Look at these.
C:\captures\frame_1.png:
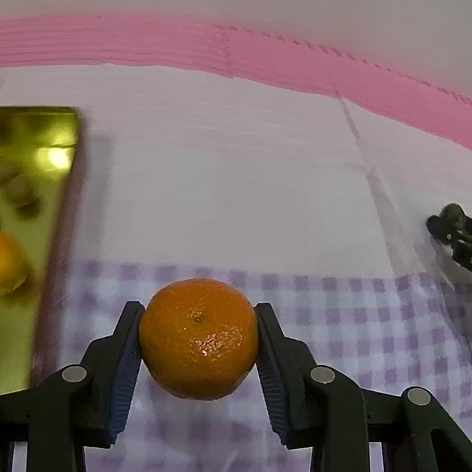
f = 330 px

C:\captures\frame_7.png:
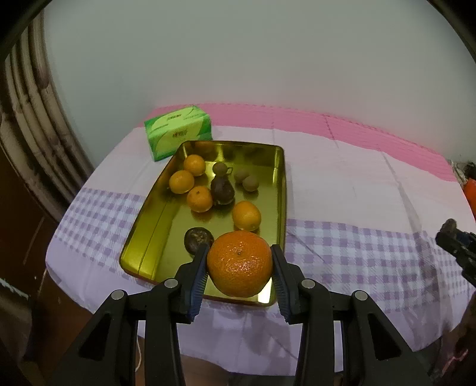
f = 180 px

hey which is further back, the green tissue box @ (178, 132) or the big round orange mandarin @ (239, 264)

green tissue box

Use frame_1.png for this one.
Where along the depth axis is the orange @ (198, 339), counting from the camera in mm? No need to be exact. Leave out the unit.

93

